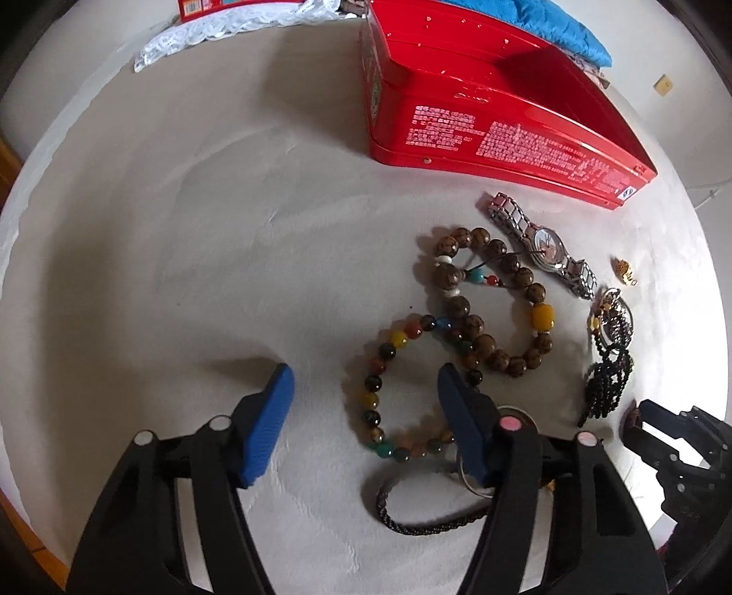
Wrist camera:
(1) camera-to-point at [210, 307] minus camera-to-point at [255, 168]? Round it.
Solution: approx. -1 in
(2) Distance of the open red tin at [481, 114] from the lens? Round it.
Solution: approx. 4 in
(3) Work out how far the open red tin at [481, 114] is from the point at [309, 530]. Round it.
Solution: approx. 9 in
